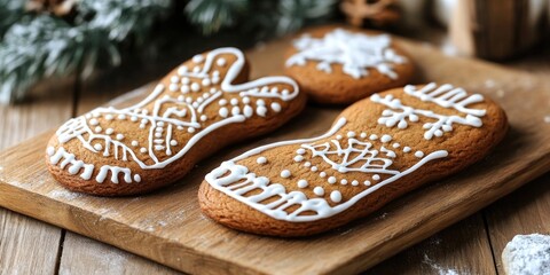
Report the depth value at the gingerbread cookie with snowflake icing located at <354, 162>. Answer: 505 millimeters
